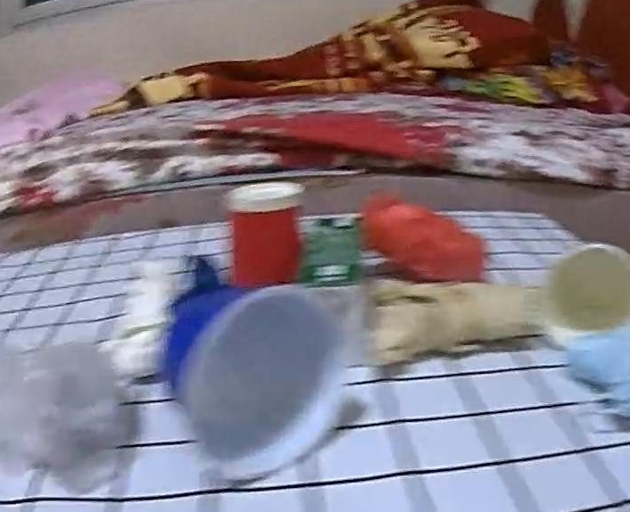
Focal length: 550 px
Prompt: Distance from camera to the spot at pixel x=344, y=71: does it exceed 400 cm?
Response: nope

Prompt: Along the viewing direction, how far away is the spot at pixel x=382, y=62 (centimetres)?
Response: 150.4 cm from the camera.

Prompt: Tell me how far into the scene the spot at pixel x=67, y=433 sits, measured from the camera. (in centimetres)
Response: It's about 22.0 cm away.

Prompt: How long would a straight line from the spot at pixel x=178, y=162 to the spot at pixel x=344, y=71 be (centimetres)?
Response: Around 102.7 cm, point to point.

